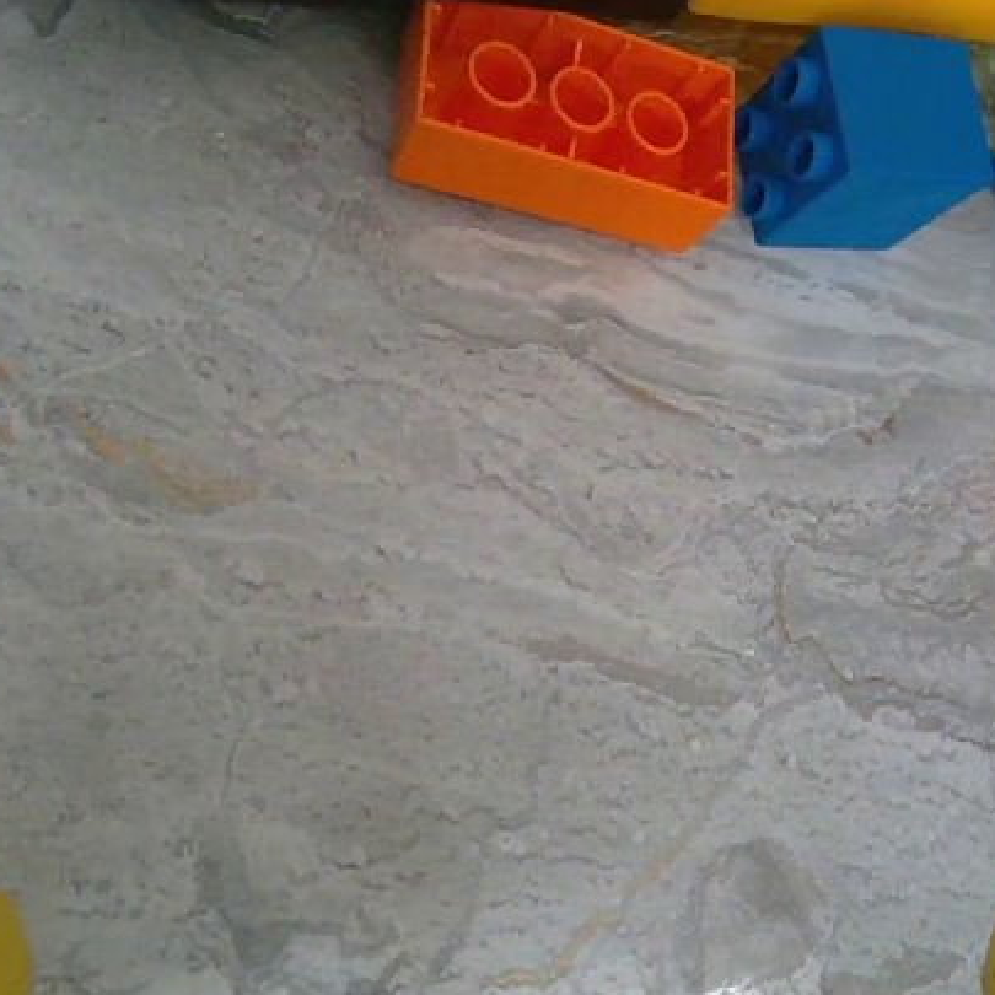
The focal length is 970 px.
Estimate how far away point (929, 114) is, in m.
0.195
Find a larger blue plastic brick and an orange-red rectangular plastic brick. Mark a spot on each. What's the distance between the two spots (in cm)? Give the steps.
Larger blue plastic brick: at (863, 141), depth ~ 18.8 cm
Orange-red rectangular plastic brick: at (568, 119), depth ~ 17.7 cm
Offset across the image ~ 5.9 cm
Depth offset = 18.8 - 17.7 = 1.1 cm
Straight-line distance = sqrt(offset across the image**2 + depth offset**2) = sqrt(5.9**2 + 1.1**2) = 6.0 cm
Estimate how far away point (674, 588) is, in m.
0.195
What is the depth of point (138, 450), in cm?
16.3
